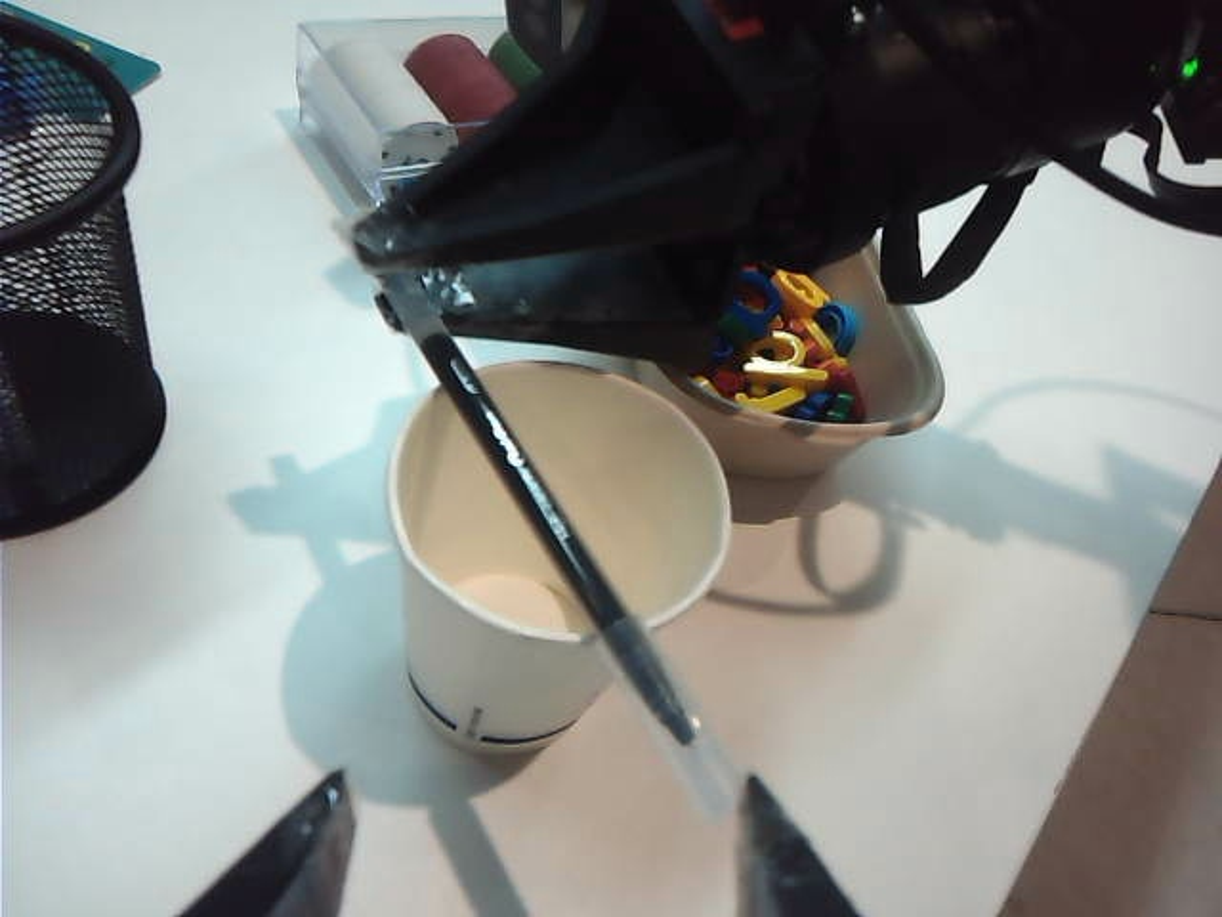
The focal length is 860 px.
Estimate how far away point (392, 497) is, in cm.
16.8
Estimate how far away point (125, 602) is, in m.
0.23
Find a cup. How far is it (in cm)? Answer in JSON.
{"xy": [506, 667], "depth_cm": 17.4}
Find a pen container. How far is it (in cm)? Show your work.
Location: (83, 402)
Edges: (82, 50), (82, 512)
Span in the image = 512 - 50 = 462 px
Physical span ≈ 11.7 cm
Distance from the camera = focal length · physical span / span in the image = 860 · 11.7 / 462 = 21.8 cm
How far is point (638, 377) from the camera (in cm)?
28.3
